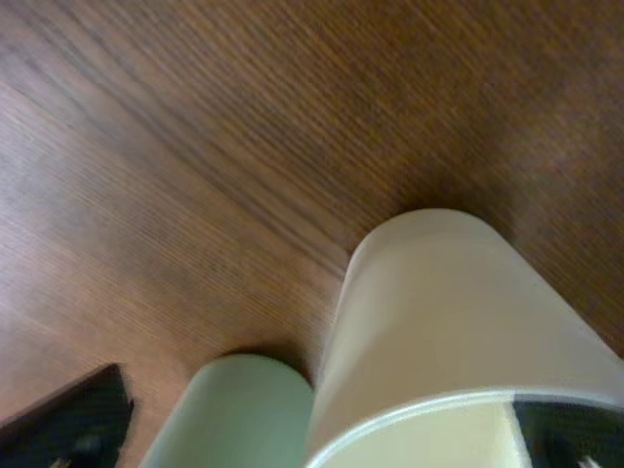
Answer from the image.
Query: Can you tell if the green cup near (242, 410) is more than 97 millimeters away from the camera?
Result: yes
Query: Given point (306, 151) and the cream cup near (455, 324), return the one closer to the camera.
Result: the cream cup near (455, 324)
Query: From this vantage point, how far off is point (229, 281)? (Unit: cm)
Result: 16.4 centimeters
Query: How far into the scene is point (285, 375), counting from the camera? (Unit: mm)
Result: 179 millimeters
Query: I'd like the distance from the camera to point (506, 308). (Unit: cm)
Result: 8.6 centimeters
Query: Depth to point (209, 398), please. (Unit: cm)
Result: 16.5 centimeters
